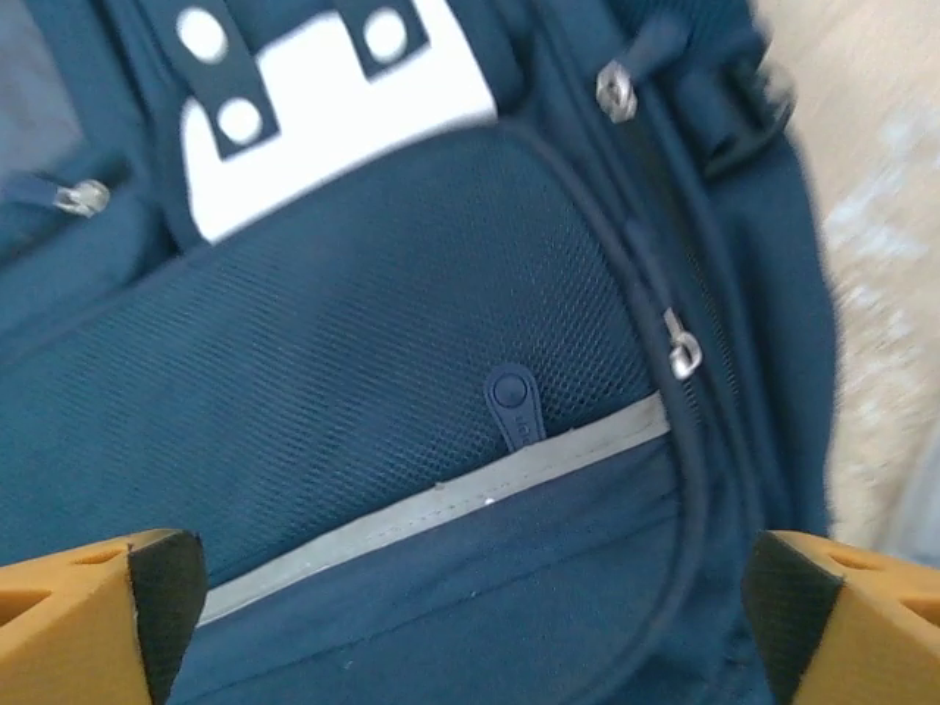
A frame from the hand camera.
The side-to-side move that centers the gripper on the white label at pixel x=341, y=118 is 42 millimetres to the left.
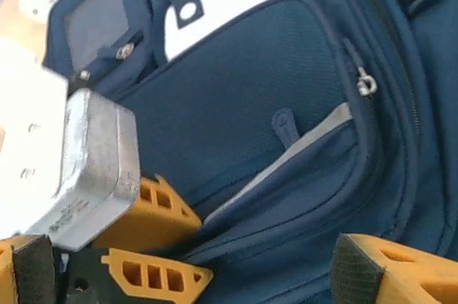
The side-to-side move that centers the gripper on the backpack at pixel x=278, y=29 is 49 millimetres to the right.
